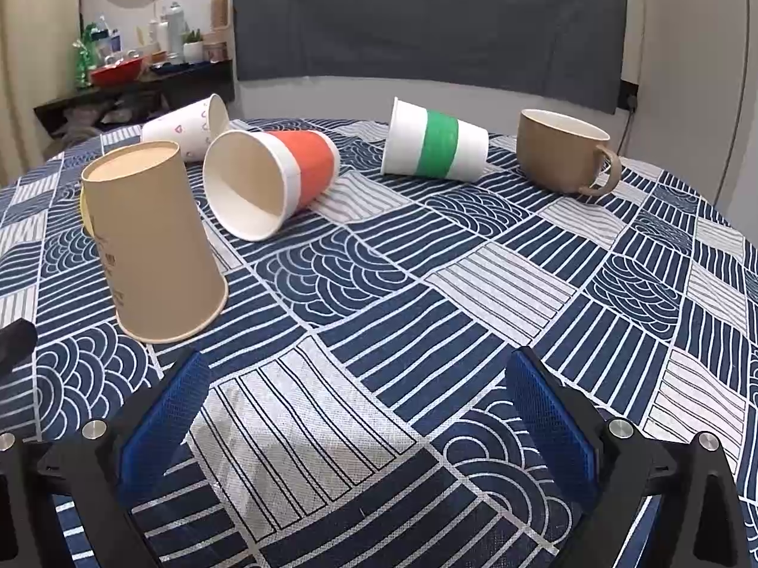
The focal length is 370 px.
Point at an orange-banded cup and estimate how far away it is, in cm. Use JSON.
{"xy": [258, 175], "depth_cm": 24.5}
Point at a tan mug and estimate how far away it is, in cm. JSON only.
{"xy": [561, 151], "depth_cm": 29.7}
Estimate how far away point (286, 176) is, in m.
0.217
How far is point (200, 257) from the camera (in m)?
0.174
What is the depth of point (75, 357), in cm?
15.1
